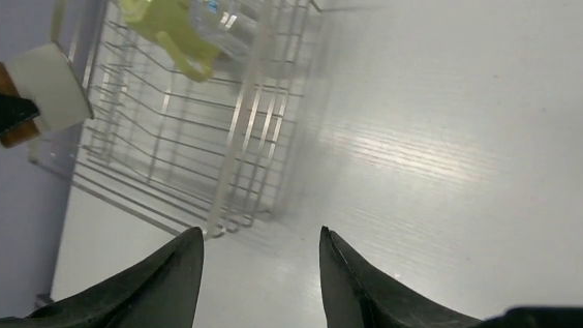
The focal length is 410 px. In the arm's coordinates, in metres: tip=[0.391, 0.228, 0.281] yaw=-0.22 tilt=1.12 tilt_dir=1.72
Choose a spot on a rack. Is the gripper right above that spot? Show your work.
Rack: pixel (181, 153)
Going straight down, the gripper lands at: (447, 237)
Offset right in the image ≈ -0.346 m
Offset up in the image ≈ 0.115 m
Image right, in the arm's axes = (cos(yaw), sin(yaw)) = (cos(-0.22), sin(-0.22)) = (0.976, -0.218)
Image up, in the arm's axes = (-sin(yaw), cos(yaw)) = (0.218, 0.976)
Move = offset right * image right + offset up * image up = -0.346 * (0.976, -0.218) + 0.115 * (0.218, 0.976) = (-0.313, 0.188) m
Goal = tip + move = (0.391, 0.228) + (-0.313, 0.188) = (0.078, 0.416) m
Length of the move = sqrt((-0.313)^2 + 0.188^2) = 0.365 m
Lined up (within 0.02 m)? 0.365 >= 0.02, so no
